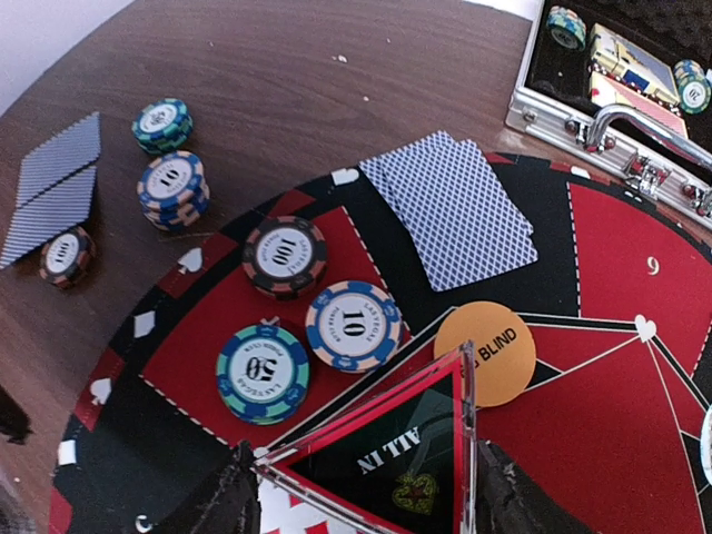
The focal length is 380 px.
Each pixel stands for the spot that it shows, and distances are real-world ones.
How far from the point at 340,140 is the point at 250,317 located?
0.12 meters

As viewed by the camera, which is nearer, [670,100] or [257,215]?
[257,215]

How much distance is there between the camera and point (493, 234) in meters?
0.19

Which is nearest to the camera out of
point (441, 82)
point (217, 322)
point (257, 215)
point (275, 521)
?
point (275, 521)

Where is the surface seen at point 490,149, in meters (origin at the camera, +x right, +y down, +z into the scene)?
(0.081, -0.072, 0.220)

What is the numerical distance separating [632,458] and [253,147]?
275 mm

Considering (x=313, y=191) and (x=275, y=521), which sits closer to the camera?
(x=275, y=521)

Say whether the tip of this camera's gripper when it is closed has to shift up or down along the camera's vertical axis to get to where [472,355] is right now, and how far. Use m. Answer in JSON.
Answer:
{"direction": "up", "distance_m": 0.029}

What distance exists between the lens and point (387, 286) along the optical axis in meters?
0.18

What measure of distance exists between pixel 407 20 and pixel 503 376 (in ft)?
1.01

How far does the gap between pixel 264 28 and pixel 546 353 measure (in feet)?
1.11

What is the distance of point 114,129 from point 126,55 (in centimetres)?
12.6

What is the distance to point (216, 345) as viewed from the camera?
0.16 m

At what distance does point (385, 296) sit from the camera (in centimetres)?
16.4

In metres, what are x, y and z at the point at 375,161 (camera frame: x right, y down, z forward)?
(0.008, -0.057, 0.207)

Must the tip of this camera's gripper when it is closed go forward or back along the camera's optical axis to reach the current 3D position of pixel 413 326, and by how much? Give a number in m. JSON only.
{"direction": "forward", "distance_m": 0.076}

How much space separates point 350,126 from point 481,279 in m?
0.12

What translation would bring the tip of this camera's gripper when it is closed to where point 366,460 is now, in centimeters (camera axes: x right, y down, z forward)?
(0.0, -0.2, 0.0)

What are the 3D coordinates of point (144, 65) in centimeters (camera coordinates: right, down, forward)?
(-20.0, -18.3, 27.5)

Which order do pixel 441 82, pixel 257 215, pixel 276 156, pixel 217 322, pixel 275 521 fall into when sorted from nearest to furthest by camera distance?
pixel 275 521
pixel 217 322
pixel 257 215
pixel 276 156
pixel 441 82

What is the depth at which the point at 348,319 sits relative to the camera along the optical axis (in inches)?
6.26

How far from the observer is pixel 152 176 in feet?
0.61

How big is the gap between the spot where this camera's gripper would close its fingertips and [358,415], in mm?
15

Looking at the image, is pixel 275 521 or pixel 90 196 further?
pixel 90 196

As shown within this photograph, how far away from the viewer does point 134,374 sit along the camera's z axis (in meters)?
0.15

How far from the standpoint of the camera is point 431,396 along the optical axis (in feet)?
0.32

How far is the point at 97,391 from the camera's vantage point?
150mm
